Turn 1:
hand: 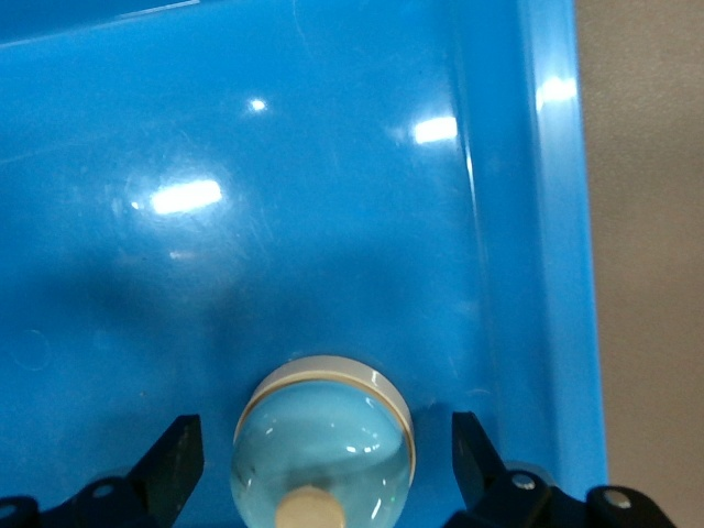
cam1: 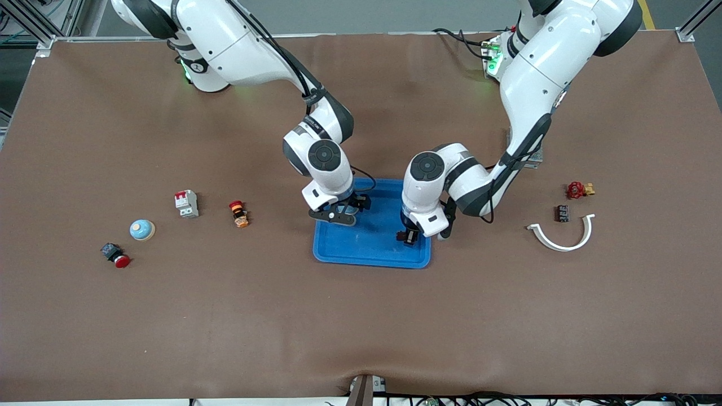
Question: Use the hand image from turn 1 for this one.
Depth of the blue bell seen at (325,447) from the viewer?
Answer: 12.8 cm

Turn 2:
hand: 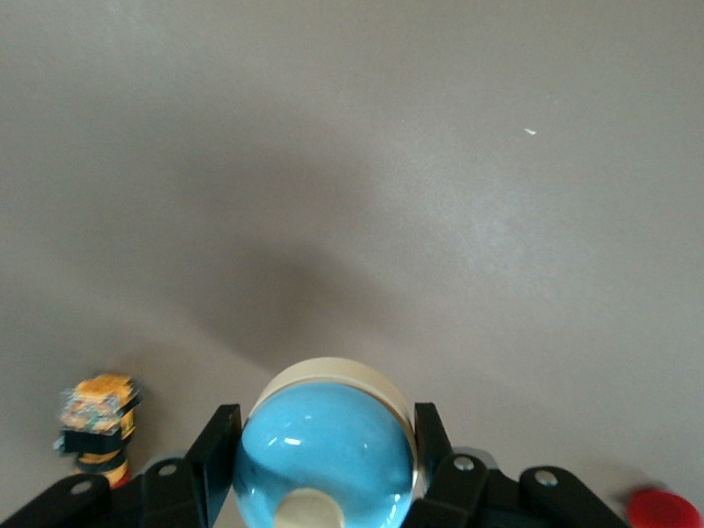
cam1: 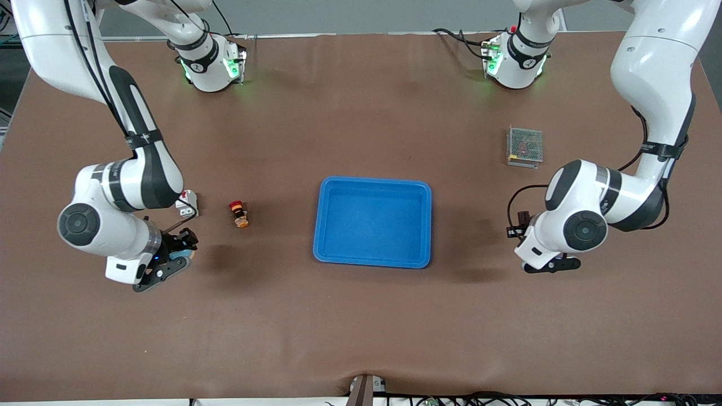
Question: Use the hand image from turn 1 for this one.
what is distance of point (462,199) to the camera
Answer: 14.3 cm

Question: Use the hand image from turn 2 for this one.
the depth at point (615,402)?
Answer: 27.0 cm

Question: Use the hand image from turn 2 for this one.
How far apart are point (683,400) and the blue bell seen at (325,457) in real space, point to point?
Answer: 26.3 cm

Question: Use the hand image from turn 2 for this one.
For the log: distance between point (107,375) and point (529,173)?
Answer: 29.2 cm

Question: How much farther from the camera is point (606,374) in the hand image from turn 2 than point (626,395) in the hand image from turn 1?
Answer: 11.2 cm

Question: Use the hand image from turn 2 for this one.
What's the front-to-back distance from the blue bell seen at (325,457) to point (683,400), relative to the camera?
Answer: 14.3 cm

